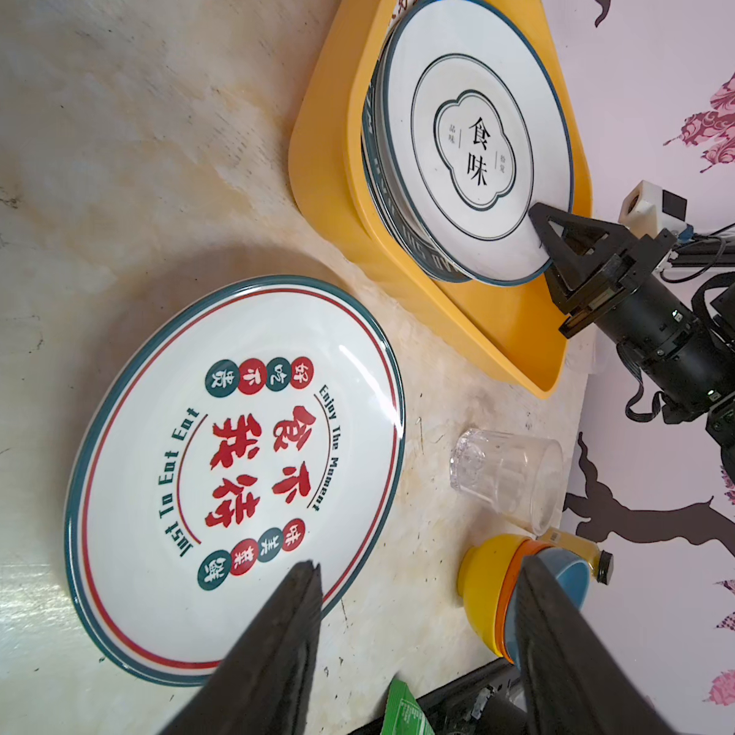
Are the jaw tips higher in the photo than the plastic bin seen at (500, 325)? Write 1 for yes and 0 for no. 0
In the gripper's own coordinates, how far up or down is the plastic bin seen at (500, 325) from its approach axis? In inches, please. Down: 3.8in
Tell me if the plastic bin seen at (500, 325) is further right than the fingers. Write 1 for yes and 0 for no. 1
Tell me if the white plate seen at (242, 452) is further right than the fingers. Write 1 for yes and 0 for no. 0
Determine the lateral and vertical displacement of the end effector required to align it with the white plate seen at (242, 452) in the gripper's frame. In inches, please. Left: 3.5in; down: 2.3in
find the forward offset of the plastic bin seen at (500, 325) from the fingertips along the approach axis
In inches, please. Approx. 14.4in
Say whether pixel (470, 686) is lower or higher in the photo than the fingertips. Lower
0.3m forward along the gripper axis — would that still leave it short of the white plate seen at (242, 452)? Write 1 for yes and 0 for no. 0
